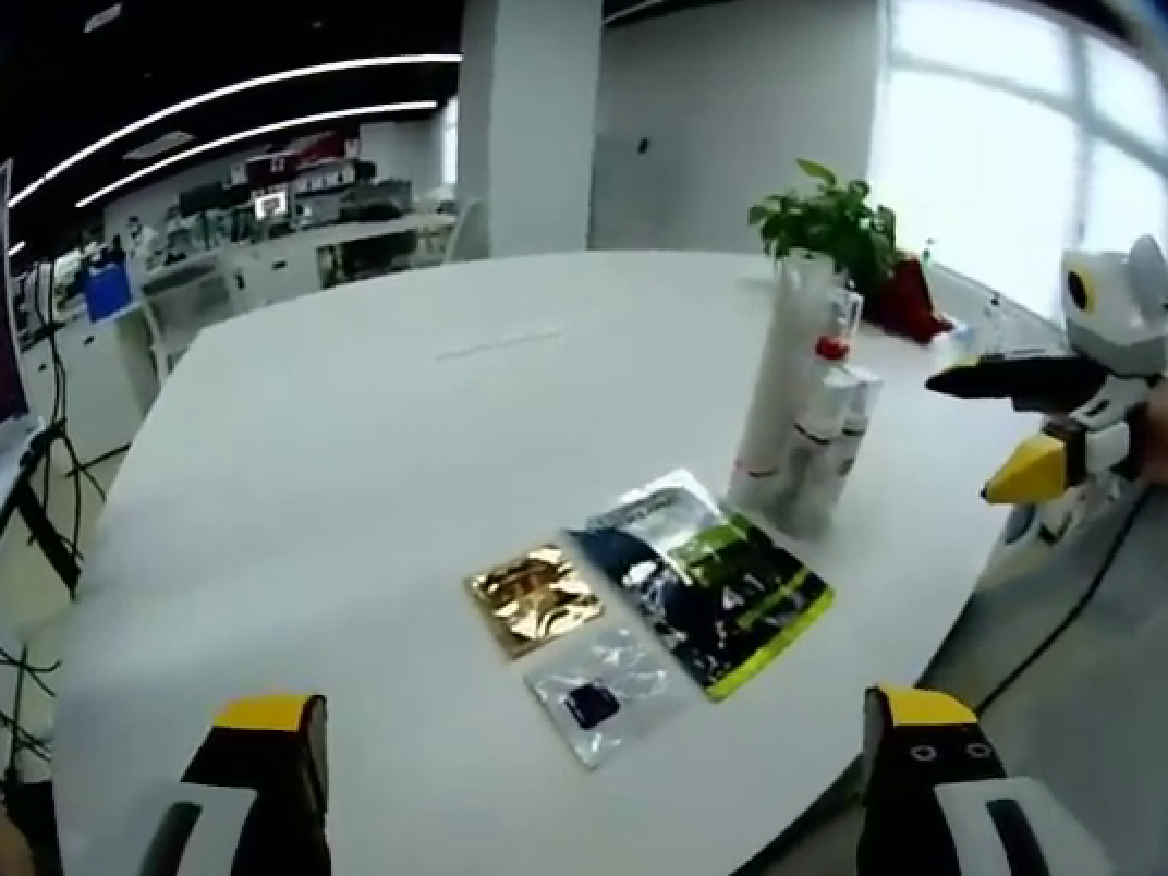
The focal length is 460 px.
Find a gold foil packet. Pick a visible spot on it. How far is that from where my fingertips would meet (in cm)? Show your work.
Where the fingertips would meet: at (581, 663), depth ~ 12.4 cm
Gold foil packet: at (532, 595), depth ~ 26.9 cm
Ahead = object depth - fingertip depth = 26.9 - 12.4 = 14.5 cm
Right of the fingertips ~ -3.2 cm
Down from the fingertips ~ 1.6 cm
Total distance = sqrt(ahead**2 + right**2 + down**2) = sqrt(14.5**2 + (-3.2)**2 + 1.6**2) = 14.9 cm
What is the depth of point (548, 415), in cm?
43.6
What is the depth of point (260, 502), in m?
0.315
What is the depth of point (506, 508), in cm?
32.9
